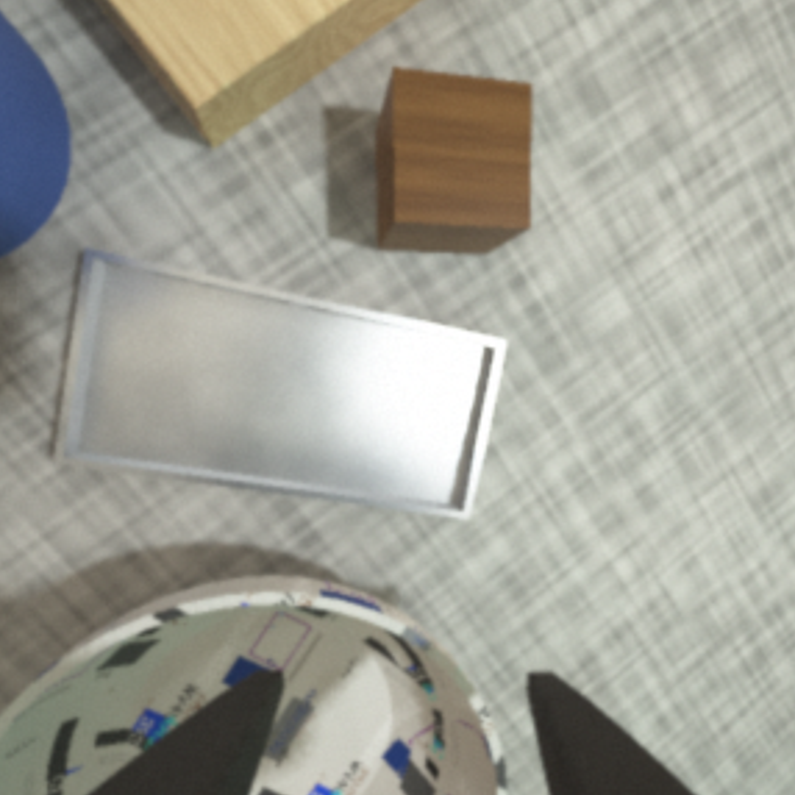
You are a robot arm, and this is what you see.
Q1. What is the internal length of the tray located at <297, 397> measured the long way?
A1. 0.106m

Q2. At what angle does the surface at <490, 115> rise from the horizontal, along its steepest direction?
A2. 0 degrees

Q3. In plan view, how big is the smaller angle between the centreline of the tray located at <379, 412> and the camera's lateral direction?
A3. 11 degrees

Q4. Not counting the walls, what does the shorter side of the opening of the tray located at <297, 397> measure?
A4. 0.050m

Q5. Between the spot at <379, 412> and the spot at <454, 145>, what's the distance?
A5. 0.073m

